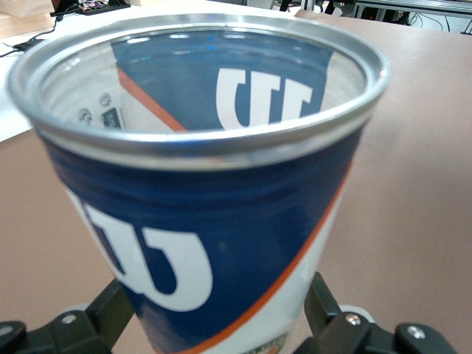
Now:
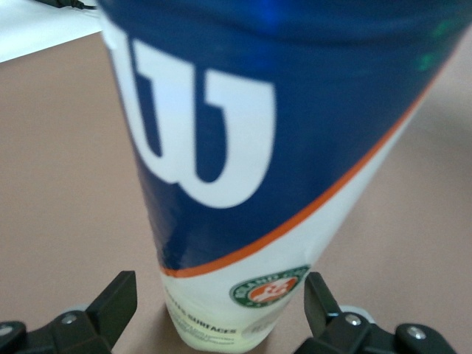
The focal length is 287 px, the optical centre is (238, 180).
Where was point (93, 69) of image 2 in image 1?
hidden
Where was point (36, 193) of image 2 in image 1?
[43, 260]
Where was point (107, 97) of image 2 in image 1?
hidden
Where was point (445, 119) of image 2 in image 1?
[445, 154]
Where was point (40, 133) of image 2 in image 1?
[50, 199]
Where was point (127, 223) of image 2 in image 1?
hidden
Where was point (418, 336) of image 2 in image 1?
on the gripper
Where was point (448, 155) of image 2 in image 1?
[451, 193]
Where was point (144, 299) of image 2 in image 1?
out of view
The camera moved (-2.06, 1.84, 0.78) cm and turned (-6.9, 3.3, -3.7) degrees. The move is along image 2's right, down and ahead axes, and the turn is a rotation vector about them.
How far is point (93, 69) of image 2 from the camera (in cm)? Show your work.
Same point in image 1: hidden, so can't triangulate
Depth ~ 38.2 cm
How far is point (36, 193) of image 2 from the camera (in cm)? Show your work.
Same point in image 1: (43, 260)
Lens distortion: small
Corrected for the turn = (43, 260) rotated by (6.9, -3.3, 3.7) degrees = (19, 213)
Shift in y = 213 - 193 = 20 px
Pixels from centre = 213 - 180 = 33 px
Depth = (focal length * move down - pixels from centre * move ahead) / shift = (287 * 1.84 - 33 * 0.78) / 20 = (528.08 - 25.74) / 20 = 502.34 / 20 = 25.1 cm
